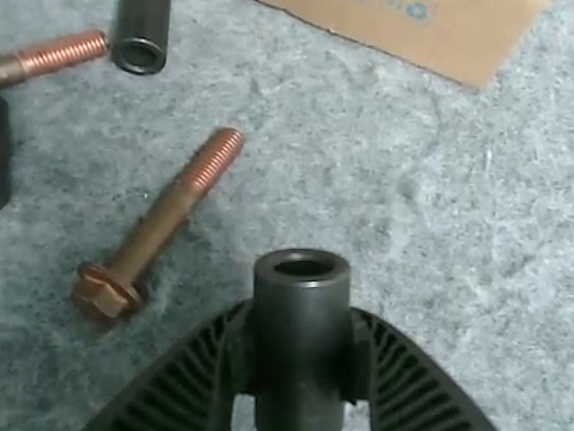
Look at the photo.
is the sleeve seen at (x=302, y=353) nearer to camera compared to the loose bolt seen at (x=161, y=223) yes
How far does the camera sit from pixel (x=444, y=271)? Reply in plain English. Depth: 19.4 cm.
Checking: how far is pixel (x=89, y=42) from my camera right now? Reply in plain English. I'd estimate 20.6 cm.
Tell me: pixel (x=406, y=172) or pixel (x=83, y=388), which is nearer the camera? Reply in plain English. Pixel (x=83, y=388) is nearer the lens.
